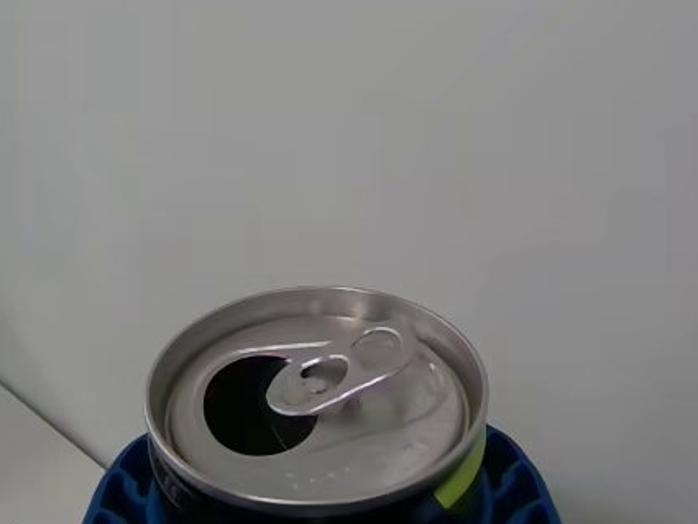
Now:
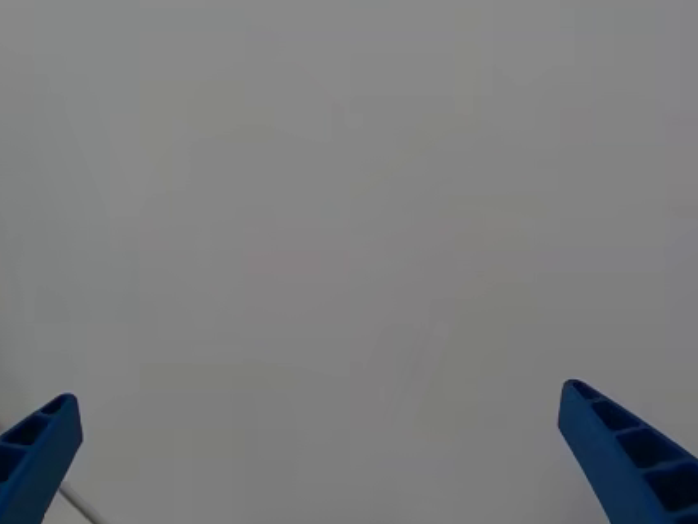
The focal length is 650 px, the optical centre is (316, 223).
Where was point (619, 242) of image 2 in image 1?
out of view
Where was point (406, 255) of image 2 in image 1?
[443, 56]
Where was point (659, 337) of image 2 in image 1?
out of view
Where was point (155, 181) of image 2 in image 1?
[127, 40]
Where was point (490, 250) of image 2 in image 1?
[561, 18]
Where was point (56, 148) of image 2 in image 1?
[16, 30]
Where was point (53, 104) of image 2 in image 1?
out of view
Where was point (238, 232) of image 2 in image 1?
[229, 80]
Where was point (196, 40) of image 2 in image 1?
out of view
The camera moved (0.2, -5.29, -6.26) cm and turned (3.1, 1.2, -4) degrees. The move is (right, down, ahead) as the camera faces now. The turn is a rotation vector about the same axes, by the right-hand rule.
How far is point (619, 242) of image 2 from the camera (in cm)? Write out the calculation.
Match in image 1: out of view, so can't triangulate
Depth by eye ≈ 21.2 cm
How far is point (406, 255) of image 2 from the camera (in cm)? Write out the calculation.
Match in image 1: (443, 56)
Lens distortion: small
Corrected for the turn = (443, 56) rotated by (-3.1, -1.2, 4) degrees = (437, 102)
Disparity in y = 102 - 255 = -153 px
Pixels from centre = 102 - 223 = -121 px
Depth = (focal length × move down - pixels from centre × move ahead) / disparity = (650 × (-5.29) - (-121) × (-6.26)) / (-153) = (-3438.5 - 757.46) / (-153) = -4195.96 / (-153) = 27.4 cm
